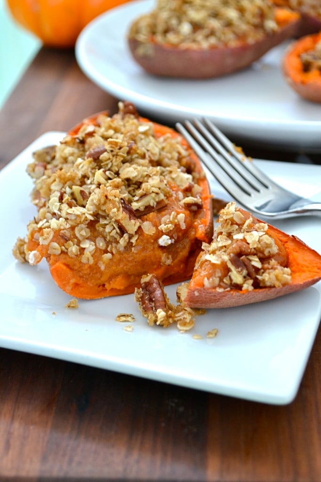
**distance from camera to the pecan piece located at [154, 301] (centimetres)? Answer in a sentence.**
Relative to the camera, the pecan piece located at [154, 301] sits at a depth of 32.8 cm.

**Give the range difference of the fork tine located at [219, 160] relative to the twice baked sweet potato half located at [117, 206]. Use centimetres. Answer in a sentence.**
The fork tine located at [219, 160] is more remote from the camera than the twice baked sweet potato half located at [117, 206] by 6.2 cm.

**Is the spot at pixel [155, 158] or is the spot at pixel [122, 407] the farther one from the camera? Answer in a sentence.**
Looking at the spot at pixel [155, 158] and the spot at pixel [122, 407], the one further back is the spot at pixel [155, 158].

